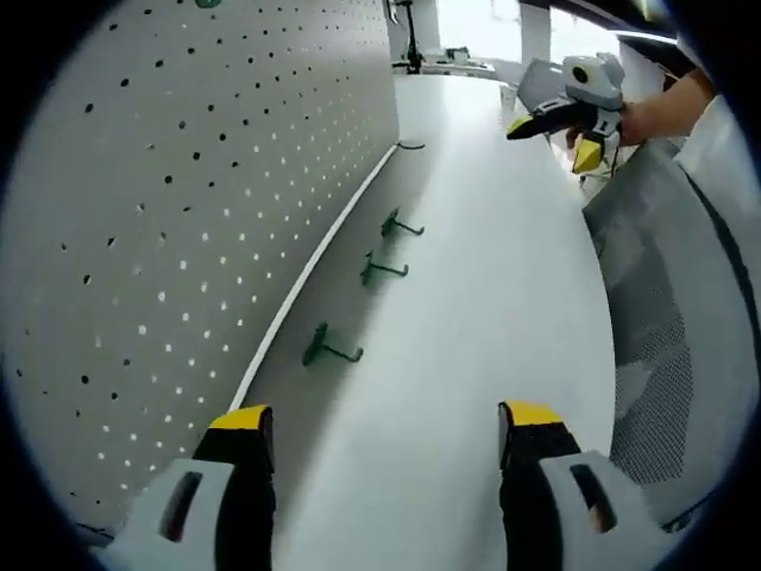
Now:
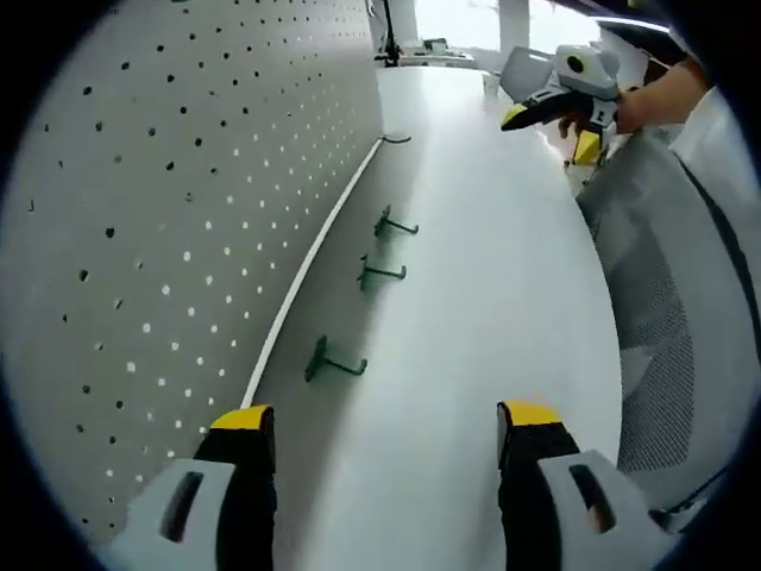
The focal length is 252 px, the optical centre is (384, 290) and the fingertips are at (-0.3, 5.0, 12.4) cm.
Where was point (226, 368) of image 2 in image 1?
[217, 370]
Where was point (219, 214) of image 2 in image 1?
[216, 226]
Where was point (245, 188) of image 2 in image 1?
[245, 199]
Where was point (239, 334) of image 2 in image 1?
[232, 340]
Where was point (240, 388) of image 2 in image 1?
[232, 388]
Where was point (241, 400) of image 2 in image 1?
[233, 395]
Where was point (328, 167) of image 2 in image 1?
[342, 169]
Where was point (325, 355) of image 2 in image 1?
[324, 342]
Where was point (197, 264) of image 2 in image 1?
[193, 273]
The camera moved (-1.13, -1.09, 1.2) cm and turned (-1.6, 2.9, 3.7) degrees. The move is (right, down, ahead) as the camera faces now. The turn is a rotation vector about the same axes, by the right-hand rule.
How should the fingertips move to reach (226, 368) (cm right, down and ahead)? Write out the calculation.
In image 1: (217, 370)
Lens distortion: too large to triangulate
Estimated depth ≈ 16.3 cm
Right of the camera ≈ -12.4 cm
Down from the camera ≈ 6.1 cm
From the fingertips = (right, down, depth) − fingertips = (-12.4, 6.1, 16.3) − (-0.3, 5.0, 12.4) = (-12.1, 1.1, 3.9) cm
Would closing now pinch that exact spot? no
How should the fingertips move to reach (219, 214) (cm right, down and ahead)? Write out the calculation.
In image 1: (216, 226)
Lens distortion: too large to triangulate
Estimated depth ≈ 13.9 cm
Right of the camera ≈ -11.2 cm
Down from the camera ≈ -5.2 cm
From the fingertips = (right, down, depth) − fingertips = (-11.2, -5.2, 13.9) − (-0.3, 5.0, 12.4) = (-10.9, -10.2, 1.5) cm
Would closing now pinch that exact spot? no
